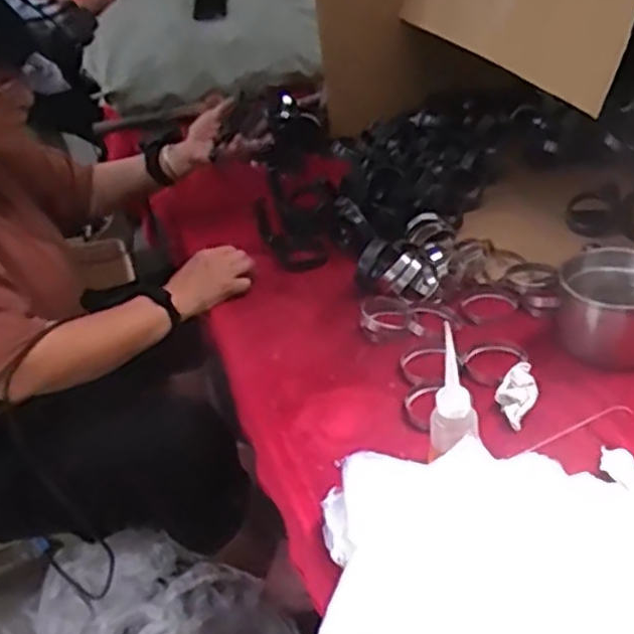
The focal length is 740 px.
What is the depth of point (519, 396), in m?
0.76
